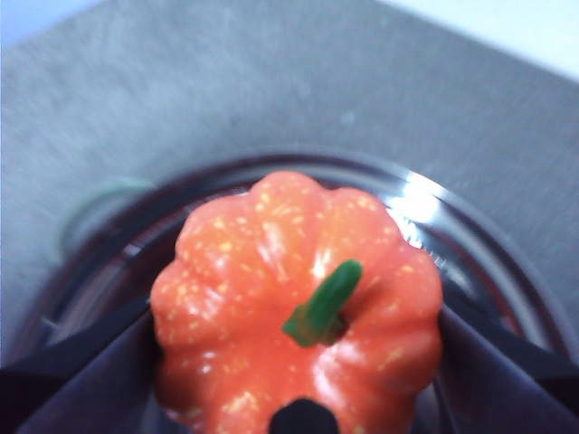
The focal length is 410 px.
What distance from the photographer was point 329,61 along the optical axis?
49.1cm

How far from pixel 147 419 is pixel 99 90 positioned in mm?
508

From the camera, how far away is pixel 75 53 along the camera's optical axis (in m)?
0.523

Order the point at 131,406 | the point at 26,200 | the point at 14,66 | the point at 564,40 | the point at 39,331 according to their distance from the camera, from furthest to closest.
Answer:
the point at 14,66, the point at 564,40, the point at 26,200, the point at 39,331, the point at 131,406

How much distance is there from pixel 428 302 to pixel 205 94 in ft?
1.409

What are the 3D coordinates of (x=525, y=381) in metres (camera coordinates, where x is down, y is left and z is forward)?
(0.026, -0.035, 0.063)

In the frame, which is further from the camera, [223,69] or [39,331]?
[223,69]

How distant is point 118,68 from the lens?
50.3cm

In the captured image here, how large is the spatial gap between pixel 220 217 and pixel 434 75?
43.7 cm

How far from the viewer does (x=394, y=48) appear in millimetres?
496

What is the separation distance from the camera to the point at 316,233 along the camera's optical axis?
0.094 meters

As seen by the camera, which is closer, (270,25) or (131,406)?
(131,406)

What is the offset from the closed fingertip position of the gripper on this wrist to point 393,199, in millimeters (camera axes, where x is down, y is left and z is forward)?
(-35, -51, 83)

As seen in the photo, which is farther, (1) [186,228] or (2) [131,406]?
(1) [186,228]

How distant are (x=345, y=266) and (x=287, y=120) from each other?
378mm

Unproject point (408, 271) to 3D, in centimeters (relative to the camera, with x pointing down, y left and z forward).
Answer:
(1.3, -2.6, 9.4)

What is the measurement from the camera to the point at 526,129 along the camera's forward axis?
0.412 metres

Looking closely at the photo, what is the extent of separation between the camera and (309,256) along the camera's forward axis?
90 millimetres

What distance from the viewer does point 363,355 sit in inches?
3.33

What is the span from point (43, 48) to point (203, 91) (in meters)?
0.244

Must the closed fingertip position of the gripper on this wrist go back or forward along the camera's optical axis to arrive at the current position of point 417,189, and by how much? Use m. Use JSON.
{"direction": "forward", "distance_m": 0.080}

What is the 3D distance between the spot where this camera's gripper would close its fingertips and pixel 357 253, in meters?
0.048

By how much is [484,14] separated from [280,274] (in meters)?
0.526

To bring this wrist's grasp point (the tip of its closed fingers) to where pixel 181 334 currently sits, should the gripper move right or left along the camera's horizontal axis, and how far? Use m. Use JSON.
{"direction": "left", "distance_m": 0.024}

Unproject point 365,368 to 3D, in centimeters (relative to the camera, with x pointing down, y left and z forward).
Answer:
(3.1, -1.4, 8.2)

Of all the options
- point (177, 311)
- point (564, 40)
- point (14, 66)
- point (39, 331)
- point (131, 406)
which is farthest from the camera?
point (14, 66)

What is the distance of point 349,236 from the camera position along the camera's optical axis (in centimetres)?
9.3
